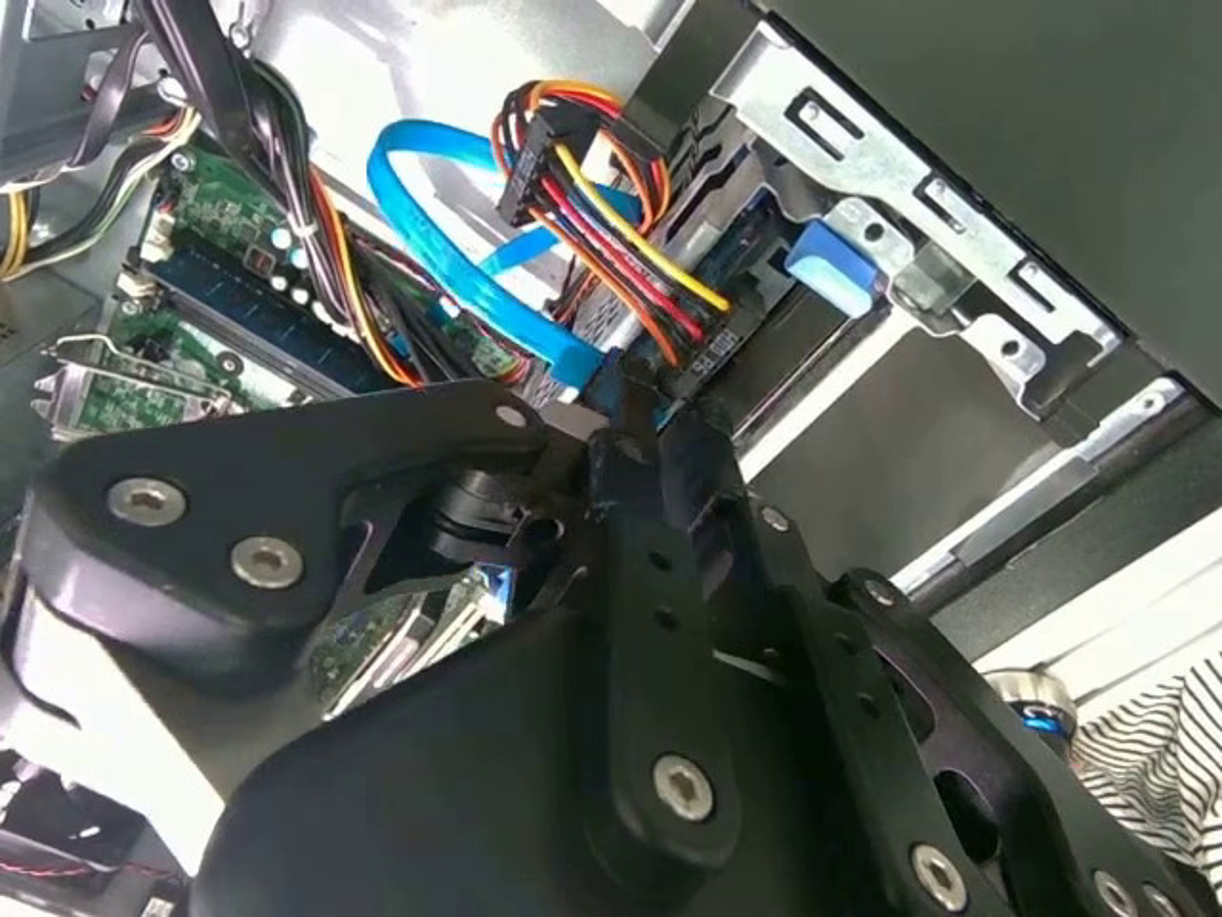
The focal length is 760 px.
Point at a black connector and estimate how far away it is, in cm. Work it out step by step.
Position in the image: (569, 125)
Edges: (514, 226), (575, 105)
Span in pixels = sqrt((575 - 514)^2 + (226 - 105)^2) = 136 px
Actual span ≈ 2.5 cm
Depth = focal length * actual span / span in pixels = 760 * 2.5 / 136 = 14.0 cm
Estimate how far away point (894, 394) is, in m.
0.239
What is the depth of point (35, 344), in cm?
29.0
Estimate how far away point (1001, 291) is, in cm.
12.6
